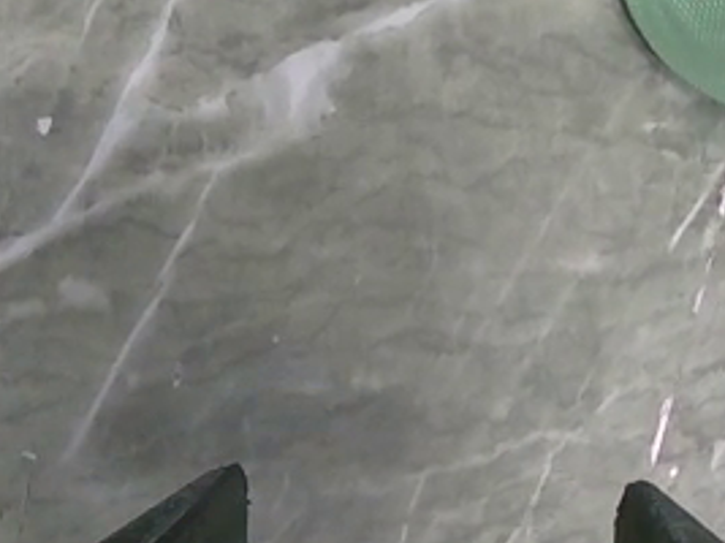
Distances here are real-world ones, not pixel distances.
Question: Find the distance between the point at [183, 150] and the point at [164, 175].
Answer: about 0.6 cm

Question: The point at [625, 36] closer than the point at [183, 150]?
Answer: no

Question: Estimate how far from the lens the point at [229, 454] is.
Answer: about 21.0 cm

